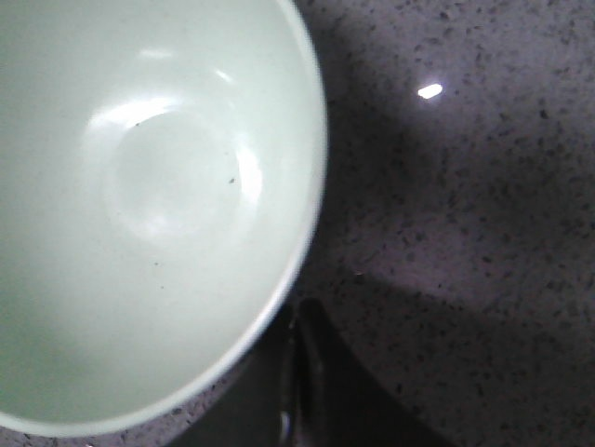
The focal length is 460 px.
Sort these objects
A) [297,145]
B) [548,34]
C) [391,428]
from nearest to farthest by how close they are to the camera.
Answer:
[391,428]
[297,145]
[548,34]

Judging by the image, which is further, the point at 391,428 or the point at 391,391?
the point at 391,391

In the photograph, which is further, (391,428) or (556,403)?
(556,403)

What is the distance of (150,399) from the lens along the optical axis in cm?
11.0

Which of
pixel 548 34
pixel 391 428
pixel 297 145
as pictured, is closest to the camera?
pixel 391 428

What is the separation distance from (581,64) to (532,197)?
43mm

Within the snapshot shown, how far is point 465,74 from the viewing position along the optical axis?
14.6cm

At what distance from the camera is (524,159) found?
0.14 metres

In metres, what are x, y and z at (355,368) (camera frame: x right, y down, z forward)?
(0.011, 0.028, 0.082)

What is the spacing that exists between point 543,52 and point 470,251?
6.5 centimetres

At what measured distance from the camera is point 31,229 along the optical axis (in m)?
0.15

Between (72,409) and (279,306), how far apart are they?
0.06 m

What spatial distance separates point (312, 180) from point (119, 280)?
0.09 meters

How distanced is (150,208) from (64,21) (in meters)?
0.07

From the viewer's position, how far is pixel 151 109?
16.3cm

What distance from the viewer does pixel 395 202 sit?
0.15 meters

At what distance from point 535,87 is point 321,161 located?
0.283ft

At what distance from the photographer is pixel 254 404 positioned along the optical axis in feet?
0.23

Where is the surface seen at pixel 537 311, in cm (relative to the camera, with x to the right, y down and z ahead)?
(7.1, 2.9, 13.4)

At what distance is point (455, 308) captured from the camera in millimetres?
139

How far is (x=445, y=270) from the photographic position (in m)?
0.14

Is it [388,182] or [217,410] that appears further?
[388,182]

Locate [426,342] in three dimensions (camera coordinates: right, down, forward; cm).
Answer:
(4.0, 3.9, 14.0)
